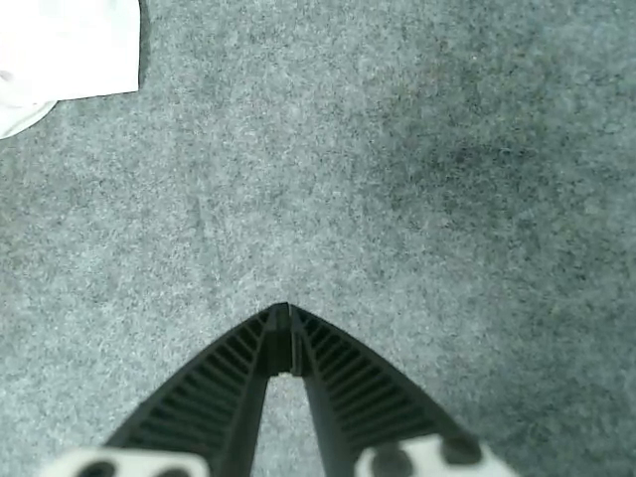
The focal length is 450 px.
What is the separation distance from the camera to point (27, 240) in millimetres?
247

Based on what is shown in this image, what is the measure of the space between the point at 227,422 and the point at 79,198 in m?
0.198

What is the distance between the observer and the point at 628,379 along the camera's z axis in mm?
210

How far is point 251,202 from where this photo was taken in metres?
0.229

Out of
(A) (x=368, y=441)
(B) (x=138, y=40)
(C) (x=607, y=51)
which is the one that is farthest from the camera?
(B) (x=138, y=40)

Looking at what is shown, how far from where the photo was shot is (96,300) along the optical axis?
24.3 cm

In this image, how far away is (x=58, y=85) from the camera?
0.748 ft

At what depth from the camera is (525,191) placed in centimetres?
21.3

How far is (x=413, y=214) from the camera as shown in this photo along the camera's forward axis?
22.0 cm

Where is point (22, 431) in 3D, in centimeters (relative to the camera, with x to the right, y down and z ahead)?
(-16.6, 10.9, 25.3)

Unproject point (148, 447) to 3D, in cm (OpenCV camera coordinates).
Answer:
(-3.0, 3.7, 8.0)

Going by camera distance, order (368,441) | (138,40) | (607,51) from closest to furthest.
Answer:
1. (368,441)
2. (607,51)
3. (138,40)

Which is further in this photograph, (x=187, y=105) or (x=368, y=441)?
(x=187, y=105)

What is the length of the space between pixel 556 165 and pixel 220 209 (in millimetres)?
165

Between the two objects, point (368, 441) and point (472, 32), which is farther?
point (472, 32)

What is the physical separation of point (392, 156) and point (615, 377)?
14.8cm

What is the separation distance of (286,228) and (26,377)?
0.171m

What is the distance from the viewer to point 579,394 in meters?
0.212

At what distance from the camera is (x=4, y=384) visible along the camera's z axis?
0.253 m

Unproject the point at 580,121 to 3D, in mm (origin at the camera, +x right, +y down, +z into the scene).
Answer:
(122, -54, 208)

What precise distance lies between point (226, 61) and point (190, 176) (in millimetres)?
61

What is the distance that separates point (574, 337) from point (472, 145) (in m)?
0.102
